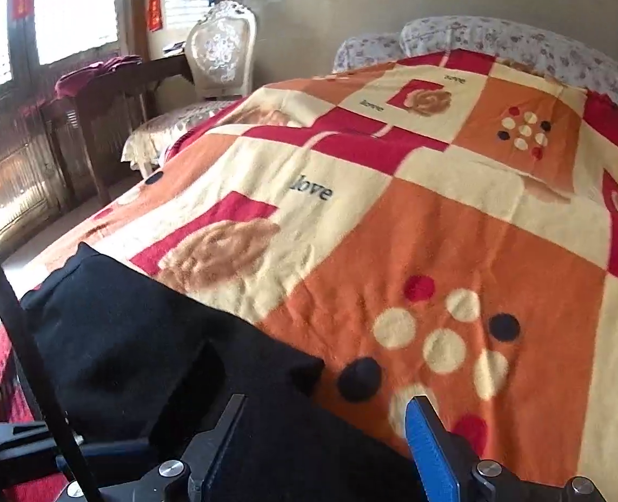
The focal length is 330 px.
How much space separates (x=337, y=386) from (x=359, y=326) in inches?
2.05

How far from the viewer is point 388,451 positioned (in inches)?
4.99

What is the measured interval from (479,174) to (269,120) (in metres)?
0.492

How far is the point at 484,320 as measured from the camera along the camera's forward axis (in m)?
0.228

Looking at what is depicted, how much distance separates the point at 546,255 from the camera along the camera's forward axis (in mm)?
261

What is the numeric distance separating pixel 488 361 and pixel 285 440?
0.151m

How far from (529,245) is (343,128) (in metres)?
0.449

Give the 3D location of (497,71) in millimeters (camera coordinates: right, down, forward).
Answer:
(481, -514, 699)

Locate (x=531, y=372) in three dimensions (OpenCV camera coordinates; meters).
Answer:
(0.156, 0.077, 0.185)

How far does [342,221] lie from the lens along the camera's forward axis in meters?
0.333

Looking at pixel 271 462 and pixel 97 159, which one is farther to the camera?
pixel 97 159

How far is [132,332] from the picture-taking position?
0.666 ft

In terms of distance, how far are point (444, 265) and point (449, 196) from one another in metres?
0.092

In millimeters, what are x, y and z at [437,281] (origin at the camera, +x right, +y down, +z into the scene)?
(107, 23, 265)

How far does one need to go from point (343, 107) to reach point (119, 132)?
2048mm

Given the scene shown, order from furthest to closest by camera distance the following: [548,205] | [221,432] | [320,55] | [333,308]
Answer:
[320,55] > [548,205] > [333,308] > [221,432]

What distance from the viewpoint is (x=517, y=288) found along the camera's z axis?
0.817ft

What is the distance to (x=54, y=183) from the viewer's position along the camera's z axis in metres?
1.752

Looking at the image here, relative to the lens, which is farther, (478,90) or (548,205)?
(478,90)

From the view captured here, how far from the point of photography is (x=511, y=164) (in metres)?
0.539

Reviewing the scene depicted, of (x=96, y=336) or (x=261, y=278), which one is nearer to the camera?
(x=96, y=336)

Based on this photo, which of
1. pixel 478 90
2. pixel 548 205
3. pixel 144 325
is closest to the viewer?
pixel 144 325

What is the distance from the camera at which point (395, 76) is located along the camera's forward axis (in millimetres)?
795
